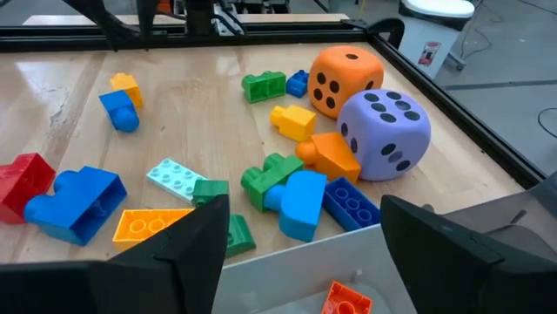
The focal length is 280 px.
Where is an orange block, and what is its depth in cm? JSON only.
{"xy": [325, 153], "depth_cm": 31.5}
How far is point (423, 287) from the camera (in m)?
0.08
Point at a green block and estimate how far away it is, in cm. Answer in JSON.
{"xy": [264, 86], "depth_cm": 42.6}
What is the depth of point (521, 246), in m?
0.28
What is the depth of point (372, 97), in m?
0.31
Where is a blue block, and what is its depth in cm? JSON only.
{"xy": [70, 214], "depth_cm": 23.7}
